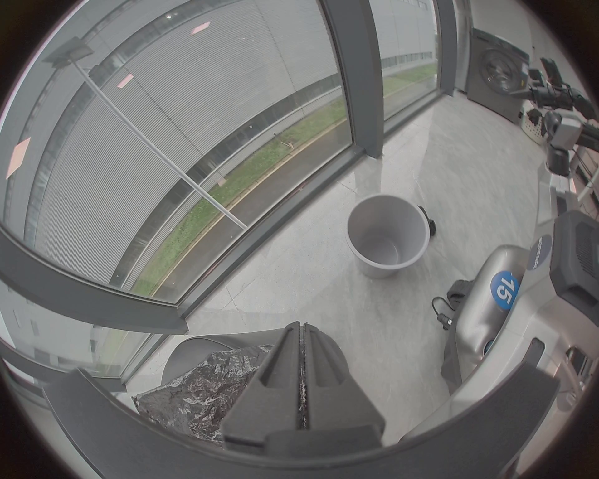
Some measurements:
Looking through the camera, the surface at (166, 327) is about 600 millimetres away.
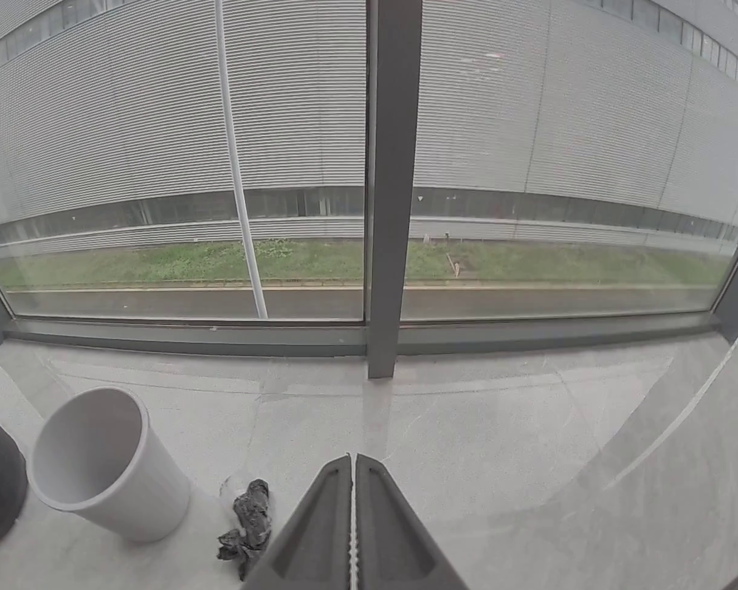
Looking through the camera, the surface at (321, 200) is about 684 millimetres away.
